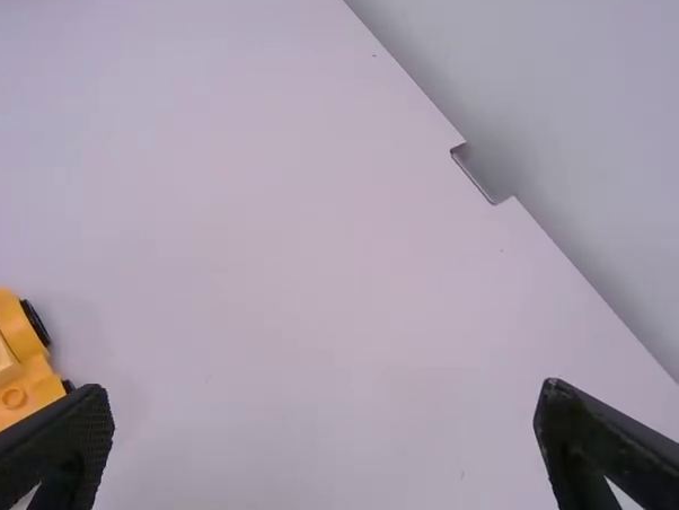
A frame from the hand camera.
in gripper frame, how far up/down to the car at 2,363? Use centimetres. Down 5.8 cm.
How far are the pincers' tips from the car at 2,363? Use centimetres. About 17.0 cm.
